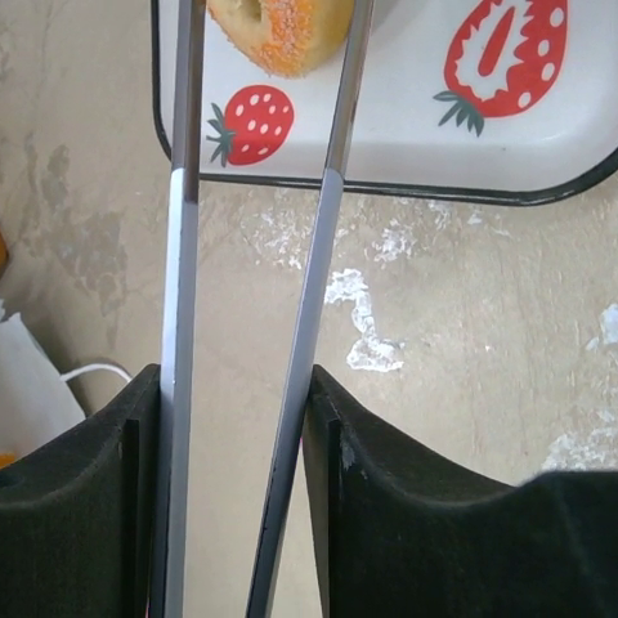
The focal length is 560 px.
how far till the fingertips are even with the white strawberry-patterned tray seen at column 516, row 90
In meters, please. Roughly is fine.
approx. 0.13 m
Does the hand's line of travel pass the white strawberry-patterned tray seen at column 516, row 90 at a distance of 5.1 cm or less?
no
